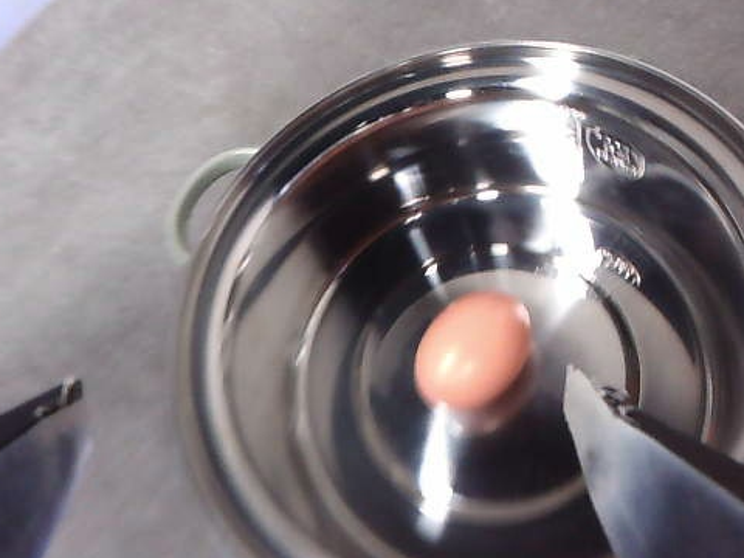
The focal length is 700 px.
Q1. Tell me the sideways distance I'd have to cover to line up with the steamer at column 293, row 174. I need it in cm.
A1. Maybe 2 cm to the left.

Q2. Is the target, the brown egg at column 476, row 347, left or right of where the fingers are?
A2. I'd say right.

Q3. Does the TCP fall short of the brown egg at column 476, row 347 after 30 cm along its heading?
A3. Nope

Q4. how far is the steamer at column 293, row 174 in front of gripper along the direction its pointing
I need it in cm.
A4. Approx. 20 cm.

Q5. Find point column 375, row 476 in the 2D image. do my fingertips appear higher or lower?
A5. The fingertips are higher in the 2D image.

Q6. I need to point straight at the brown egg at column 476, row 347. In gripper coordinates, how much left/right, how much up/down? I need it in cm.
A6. Move 6 cm to the right and 7 cm down.

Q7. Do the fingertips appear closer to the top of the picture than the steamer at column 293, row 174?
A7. Nope.

